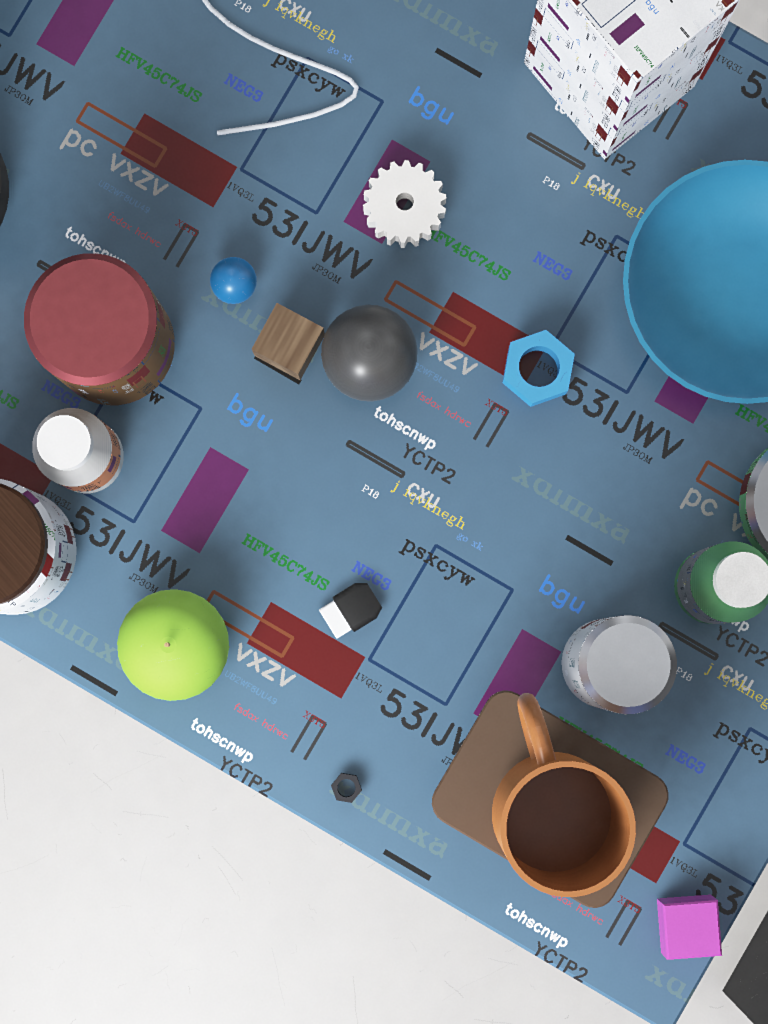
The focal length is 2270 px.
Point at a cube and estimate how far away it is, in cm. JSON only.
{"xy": [689, 927], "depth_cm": 130.7}
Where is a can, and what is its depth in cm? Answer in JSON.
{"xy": [99, 329], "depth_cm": 125.1}
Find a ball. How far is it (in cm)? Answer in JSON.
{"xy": [369, 353], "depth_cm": 130.4}
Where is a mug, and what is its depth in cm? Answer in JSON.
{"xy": [561, 816], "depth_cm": 126.7}
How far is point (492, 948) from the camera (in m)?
2.186
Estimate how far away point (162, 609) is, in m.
1.298
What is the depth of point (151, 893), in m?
2.191
